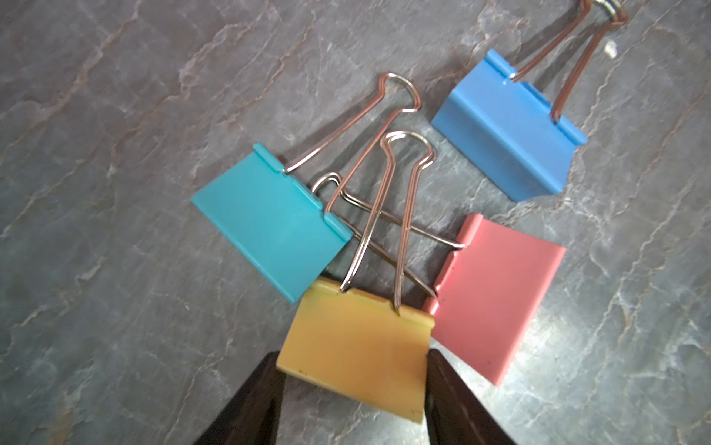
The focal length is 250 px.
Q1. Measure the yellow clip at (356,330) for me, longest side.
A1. roughly 50 mm

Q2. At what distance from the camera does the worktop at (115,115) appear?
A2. roughly 115 mm

